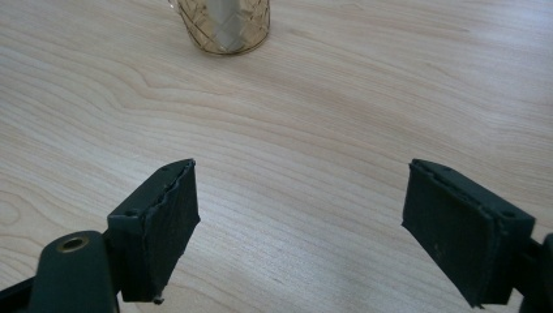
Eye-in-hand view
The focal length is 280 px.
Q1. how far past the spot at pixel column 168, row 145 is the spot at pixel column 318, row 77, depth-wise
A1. approximately 1.2 inches

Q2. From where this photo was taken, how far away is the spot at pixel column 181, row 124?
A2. approximately 7.7 inches

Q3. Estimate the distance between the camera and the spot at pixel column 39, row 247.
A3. approximately 6.0 inches

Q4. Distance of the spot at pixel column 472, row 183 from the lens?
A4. approximately 3.0 inches

